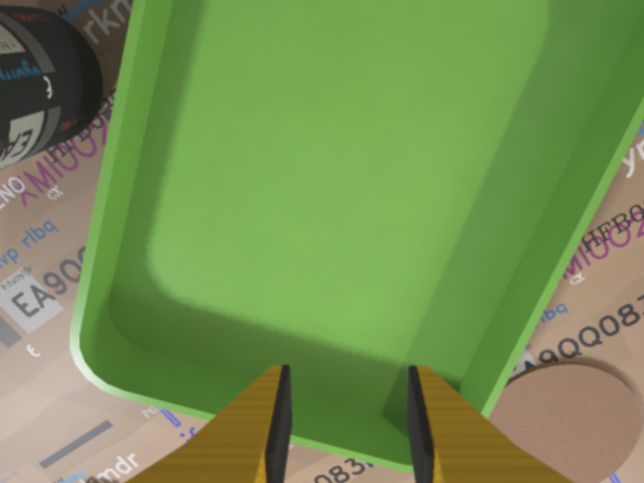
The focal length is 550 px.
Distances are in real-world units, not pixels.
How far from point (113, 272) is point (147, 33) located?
0.137 meters

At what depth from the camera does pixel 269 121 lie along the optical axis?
0.933 feet

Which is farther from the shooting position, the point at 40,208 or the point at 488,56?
the point at 40,208

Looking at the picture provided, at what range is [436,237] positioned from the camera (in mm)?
306

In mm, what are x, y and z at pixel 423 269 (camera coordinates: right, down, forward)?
(57, 16, 313)

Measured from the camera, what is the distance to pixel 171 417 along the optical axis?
1.179 feet

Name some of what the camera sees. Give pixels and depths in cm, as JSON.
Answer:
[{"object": "coaster", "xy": [571, 418], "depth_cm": 34.7}, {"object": "tray", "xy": [362, 166], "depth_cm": 29.2}]

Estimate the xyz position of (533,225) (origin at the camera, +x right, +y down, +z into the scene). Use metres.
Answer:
(0.117, -0.009, 0.301)

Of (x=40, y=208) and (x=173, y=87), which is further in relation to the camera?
(x=40, y=208)

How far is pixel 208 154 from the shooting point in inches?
11.49

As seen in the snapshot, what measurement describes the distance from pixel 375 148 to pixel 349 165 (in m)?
0.016

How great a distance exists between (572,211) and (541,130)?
46mm

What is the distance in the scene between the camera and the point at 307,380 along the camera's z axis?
0.343 meters

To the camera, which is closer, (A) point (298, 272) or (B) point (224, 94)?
(B) point (224, 94)

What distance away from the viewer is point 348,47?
27.0 centimetres

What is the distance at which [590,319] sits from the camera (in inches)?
12.81

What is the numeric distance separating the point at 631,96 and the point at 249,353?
0.245m

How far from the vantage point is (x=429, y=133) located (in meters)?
0.284
